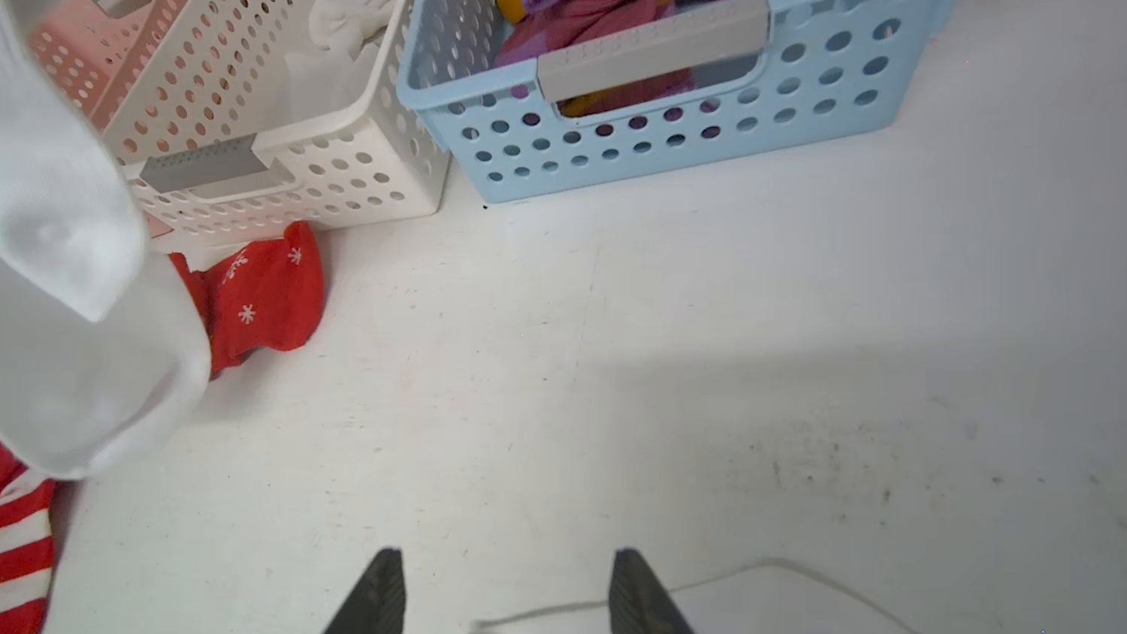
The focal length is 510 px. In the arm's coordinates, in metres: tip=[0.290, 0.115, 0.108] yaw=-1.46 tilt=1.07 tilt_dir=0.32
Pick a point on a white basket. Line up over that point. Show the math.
White basket: at (355, 162)
Spot straight below the gripper: (606, 603)
Gap right in the picture ≈ -0.097 m
Gap up in the picture ≈ 0.179 m
Picture right, in the arm's axes = (cos(yaw), sin(yaw)) = (cos(-1.46), sin(-1.46)) = (0.111, -0.994)
Picture up, in the arm's axes = (-sin(yaw), cos(yaw)) = (0.994, 0.111)
Move = gap right × picture right + gap up × picture up = -0.097 × (0.111, -0.994) + 0.179 × (0.994, 0.111) = (0.167, 0.116) m
New position = tip + move = (0.290, 0.115) + (0.167, 0.116) = (0.457, 0.231) m
Length of the move = √(0.167² + 0.116²) = 0.203 m
Lined up already (within 0.02 m)? 0.203 ≥ 0.02, so no
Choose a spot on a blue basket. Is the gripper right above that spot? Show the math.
Blue basket: at (801, 55)
Spot straight below the gripper: (606, 603)
Gap right in the picture ≈ 0.100 m
Gap up in the picture ≈ 0.160 m
Picture right, in the arm's axes = (cos(yaw), sin(yaw)) = (cos(-1.46), sin(-1.46)) = (0.111, -0.994)
Picture up, in the arm's axes = (-sin(yaw), cos(yaw)) = (0.994, 0.111)
Move = gap right × picture right + gap up × picture up = 0.100 × (0.111, -0.994) + 0.160 × (0.994, 0.111) = (0.170, -0.082) m
New position = tip + move = (0.290, 0.115) + (0.170, -0.082) = (0.460, 0.033) m
Length of the move = √(0.170² + (-0.082)²) = 0.189 m
Lined up (within 0.02 m)? 0.189 ≥ 0.02, so no
